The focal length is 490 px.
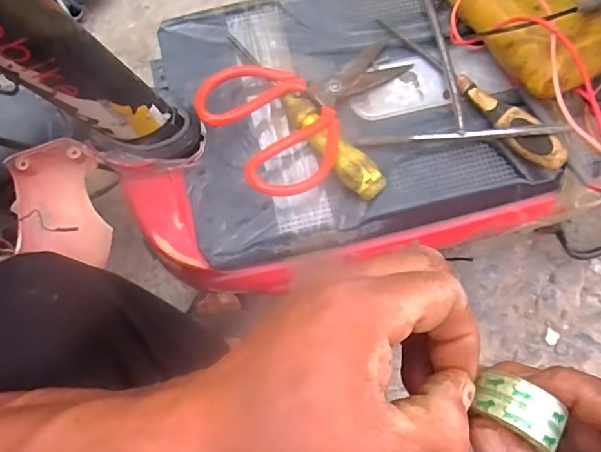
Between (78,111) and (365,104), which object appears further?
(365,104)

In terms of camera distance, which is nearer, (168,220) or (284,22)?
(168,220)

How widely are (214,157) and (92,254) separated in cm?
13.8

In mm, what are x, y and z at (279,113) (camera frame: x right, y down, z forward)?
(-20, -104, 460)

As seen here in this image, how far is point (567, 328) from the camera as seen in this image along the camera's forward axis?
0.773 metres

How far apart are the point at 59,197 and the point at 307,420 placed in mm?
348

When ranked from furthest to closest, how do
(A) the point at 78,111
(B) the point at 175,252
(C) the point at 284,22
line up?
1. (C) the point at 284,22
2. (B) the point at 175,252
3. (A) the point at 78,111

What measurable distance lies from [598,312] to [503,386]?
2.301 feet

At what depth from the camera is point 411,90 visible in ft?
1.506

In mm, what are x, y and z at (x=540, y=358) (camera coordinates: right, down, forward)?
(365, 201, 751)

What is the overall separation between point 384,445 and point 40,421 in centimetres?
15.0

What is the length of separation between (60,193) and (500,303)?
0.633 meters

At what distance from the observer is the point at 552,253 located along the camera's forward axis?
0.786 metres

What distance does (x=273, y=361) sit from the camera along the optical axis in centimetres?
19.0

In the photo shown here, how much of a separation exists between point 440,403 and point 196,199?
0.313 m

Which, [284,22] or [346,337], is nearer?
[346,337]

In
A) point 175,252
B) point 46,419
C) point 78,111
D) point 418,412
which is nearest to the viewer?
point 418,412

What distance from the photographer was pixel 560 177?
0.450 metres

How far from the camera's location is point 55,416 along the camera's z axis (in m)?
0.215

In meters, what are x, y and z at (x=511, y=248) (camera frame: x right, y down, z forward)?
(0.334, 0.036, 0.778)

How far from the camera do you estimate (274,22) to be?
479 mm

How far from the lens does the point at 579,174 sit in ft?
1.484

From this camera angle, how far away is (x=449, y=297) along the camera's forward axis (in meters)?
0.195
